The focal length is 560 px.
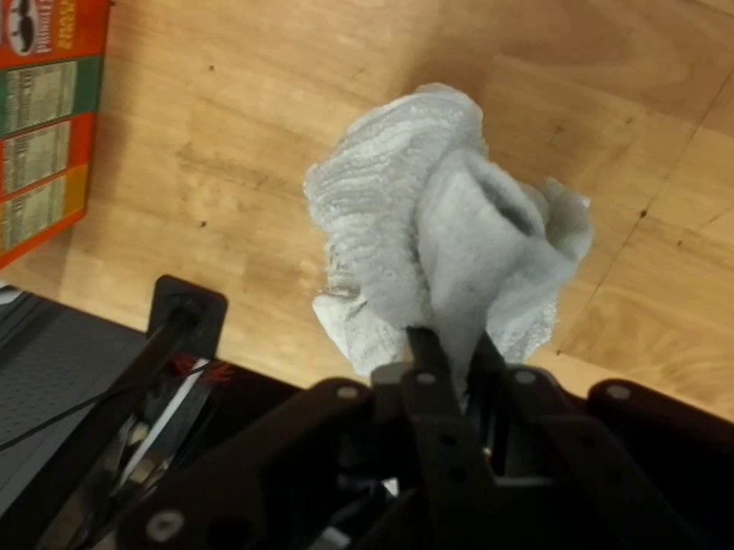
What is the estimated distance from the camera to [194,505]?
86 millimetres

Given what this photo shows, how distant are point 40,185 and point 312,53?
24.6cm

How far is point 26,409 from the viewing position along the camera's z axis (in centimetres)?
112.0

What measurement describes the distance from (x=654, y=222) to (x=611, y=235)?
34mm

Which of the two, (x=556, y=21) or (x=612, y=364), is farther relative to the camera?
(x=612, y=364)

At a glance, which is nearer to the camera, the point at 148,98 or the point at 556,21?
the point at 556,21

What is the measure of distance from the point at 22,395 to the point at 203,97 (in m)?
0.958

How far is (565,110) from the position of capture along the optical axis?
1.474 feet

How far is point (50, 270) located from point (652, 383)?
0.623m

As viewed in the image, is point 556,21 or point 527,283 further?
point 556,21

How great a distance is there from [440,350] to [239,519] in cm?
7.5

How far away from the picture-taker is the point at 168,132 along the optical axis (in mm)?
501

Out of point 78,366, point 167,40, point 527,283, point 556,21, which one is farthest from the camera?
point 78,366

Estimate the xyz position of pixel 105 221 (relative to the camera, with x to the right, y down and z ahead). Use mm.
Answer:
(-260, -54, 548)

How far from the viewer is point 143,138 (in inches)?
19.92

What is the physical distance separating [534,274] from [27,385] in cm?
127.6

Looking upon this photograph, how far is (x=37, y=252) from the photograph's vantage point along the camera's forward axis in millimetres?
574

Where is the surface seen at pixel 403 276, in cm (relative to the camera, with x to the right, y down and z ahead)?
(1.1, 0.1, 16.9)

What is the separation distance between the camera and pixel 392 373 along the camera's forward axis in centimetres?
14.0

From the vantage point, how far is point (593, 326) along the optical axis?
0.534 meters

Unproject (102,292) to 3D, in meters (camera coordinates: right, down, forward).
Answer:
(-0.283, 0.018, 0.587)

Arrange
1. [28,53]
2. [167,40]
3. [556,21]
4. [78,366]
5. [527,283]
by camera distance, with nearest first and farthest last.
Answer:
1. [527,283]
2. [28,53]
3. [556,21]
4. [167,40]
5. [78,366]

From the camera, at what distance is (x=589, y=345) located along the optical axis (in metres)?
0.544
